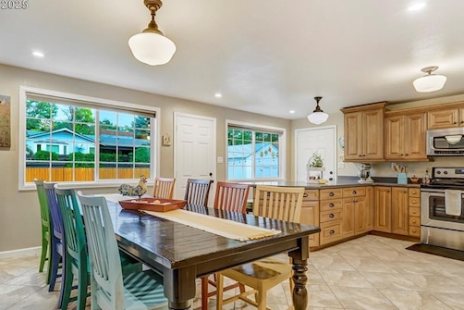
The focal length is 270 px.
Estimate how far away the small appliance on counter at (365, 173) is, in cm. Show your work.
Opposite edges: (365, 163), (365, 183)
True size ~ 37.8 cm
Apparent size = 183 - 163 = 20 px
Distance = focal length * true size / apparent size = 270 * 37.8 / 20 = 510.3 cm
